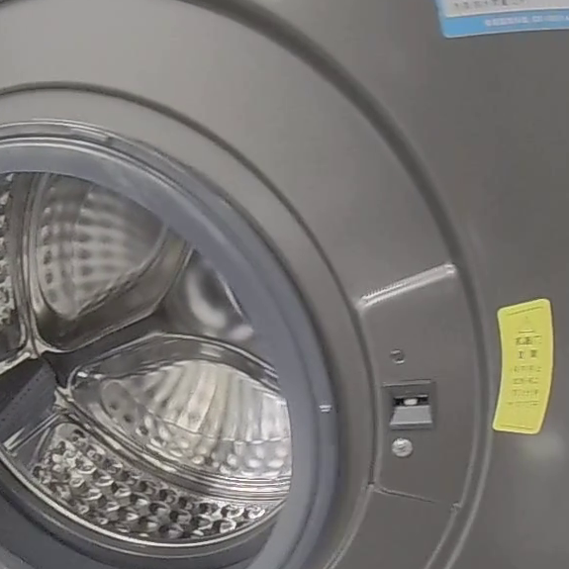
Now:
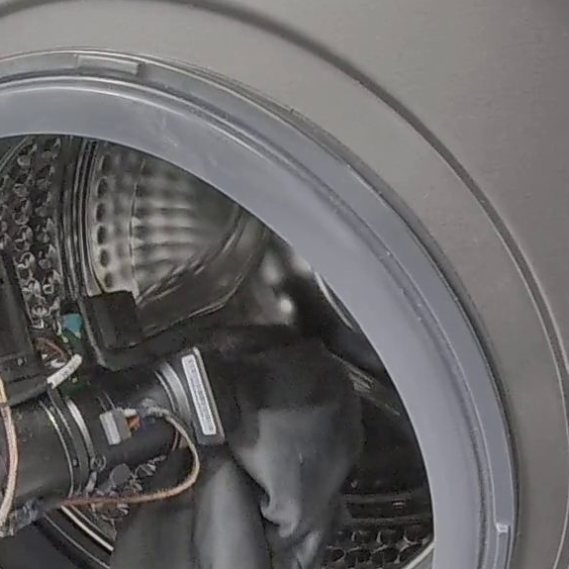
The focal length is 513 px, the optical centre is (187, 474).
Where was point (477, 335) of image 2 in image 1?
[297, 290]
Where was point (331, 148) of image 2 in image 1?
[211, 187]
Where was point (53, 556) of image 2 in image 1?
[10, 511]
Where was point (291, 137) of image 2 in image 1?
[189, 181]
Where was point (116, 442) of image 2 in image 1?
moved
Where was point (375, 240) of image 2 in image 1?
[235, 238]
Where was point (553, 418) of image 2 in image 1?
[348, 338]
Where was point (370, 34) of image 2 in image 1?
[232, 125]
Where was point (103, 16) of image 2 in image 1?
[84, 103]
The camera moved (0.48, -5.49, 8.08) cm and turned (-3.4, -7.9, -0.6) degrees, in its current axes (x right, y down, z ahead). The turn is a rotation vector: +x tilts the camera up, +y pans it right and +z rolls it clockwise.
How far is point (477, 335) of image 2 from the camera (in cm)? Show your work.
Match in image 1: (297, 290)
Lens distortion: too large to triangulate
Estimated depth ≈ 11.0 cm
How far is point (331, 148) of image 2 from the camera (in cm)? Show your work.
Match in image 1: (211, 187)
Lens distortion: too large to triangulate
Estimated depth ≈ 10.1 cm
